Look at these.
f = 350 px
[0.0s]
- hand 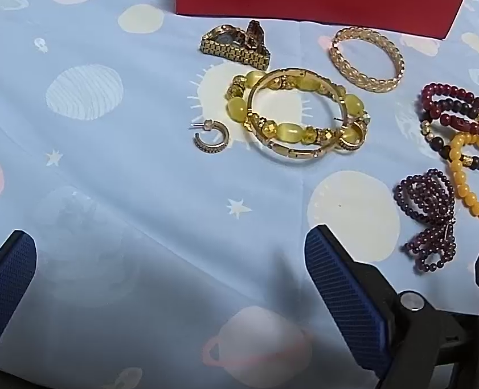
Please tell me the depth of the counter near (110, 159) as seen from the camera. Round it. 6 inches
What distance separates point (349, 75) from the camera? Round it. 8 inches
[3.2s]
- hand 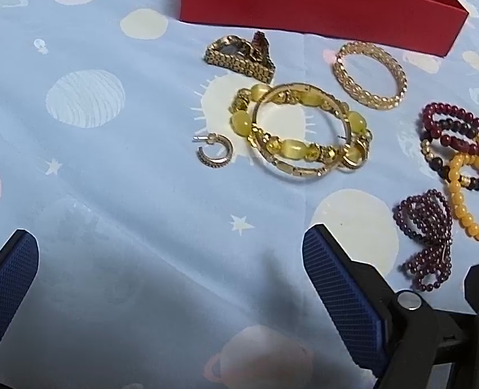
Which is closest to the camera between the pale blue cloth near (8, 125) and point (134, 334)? point (134, 334)
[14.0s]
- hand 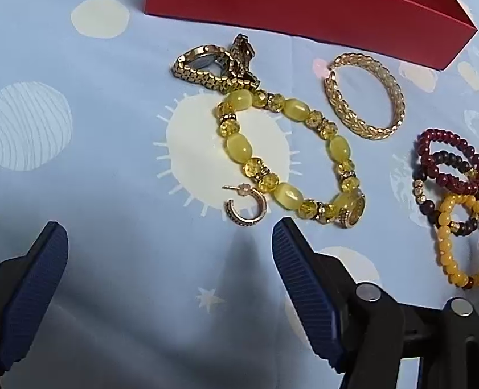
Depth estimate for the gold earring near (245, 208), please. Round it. 6 inches
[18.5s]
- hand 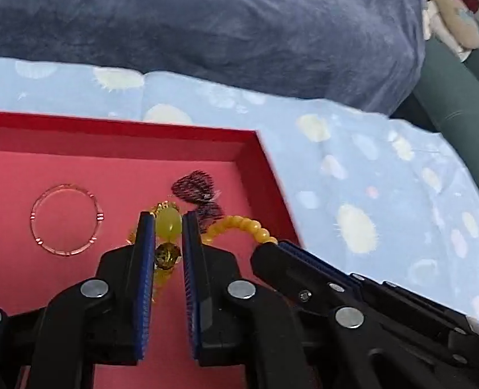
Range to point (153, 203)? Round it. 11 inches
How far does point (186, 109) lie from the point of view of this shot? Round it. 15 inches
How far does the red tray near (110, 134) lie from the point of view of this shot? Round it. 10 inches
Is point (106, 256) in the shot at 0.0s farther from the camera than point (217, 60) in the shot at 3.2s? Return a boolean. false
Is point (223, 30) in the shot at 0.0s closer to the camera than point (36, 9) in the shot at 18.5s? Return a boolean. true
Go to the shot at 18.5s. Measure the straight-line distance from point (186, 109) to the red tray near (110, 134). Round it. 5 inches
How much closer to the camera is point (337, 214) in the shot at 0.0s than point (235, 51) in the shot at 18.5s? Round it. 25 inches
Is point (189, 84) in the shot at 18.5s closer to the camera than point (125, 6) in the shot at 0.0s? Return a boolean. false
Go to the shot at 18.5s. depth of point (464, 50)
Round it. 58 inches
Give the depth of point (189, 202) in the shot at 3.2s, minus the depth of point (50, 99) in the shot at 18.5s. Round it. -5 inches
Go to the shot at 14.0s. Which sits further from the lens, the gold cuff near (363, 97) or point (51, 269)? the gold cuff near (363, 97)
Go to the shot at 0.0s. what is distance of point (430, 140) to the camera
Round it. 8 inches
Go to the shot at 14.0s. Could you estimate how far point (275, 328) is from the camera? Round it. 5 inches
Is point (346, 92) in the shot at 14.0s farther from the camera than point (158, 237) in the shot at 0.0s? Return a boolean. true
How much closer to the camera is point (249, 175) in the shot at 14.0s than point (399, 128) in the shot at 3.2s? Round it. 2 inches
